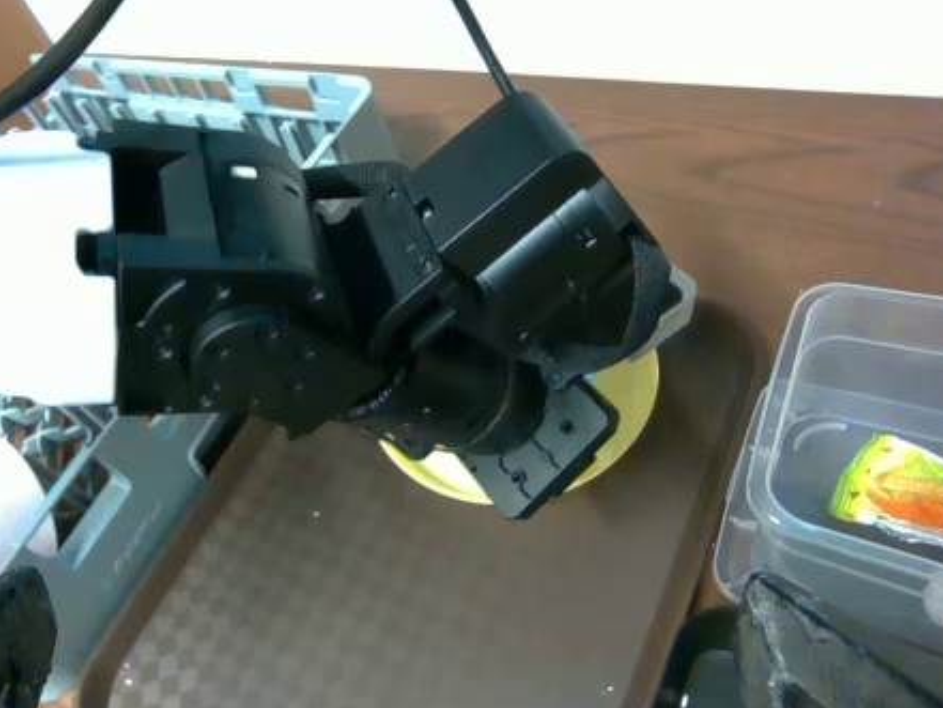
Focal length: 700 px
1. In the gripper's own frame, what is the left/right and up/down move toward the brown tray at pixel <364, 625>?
The sideways and vertical offset from the gripper's axis to the brown tray at pixel <364, 625> is 1.3 cm to the left and 22.3 cm down.
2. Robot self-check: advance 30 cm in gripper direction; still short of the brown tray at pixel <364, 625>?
nope
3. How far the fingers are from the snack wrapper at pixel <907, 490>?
35.2 cm, roughly.
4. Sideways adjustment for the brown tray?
1.3 cm to the left.
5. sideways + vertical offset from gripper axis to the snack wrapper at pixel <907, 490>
It's 25.4 cm to the right and 11.9 cm down in the gripper's frame.
